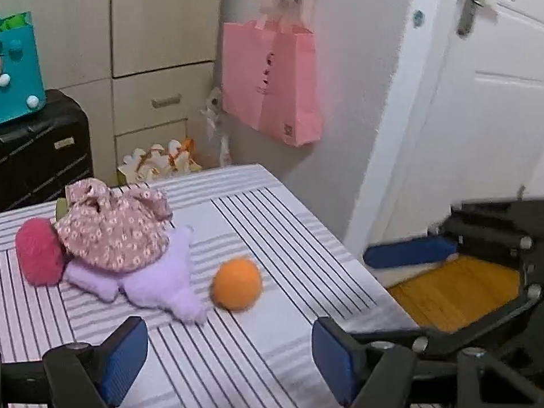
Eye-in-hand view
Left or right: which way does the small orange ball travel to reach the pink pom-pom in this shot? left
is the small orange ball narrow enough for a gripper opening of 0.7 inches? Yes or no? no
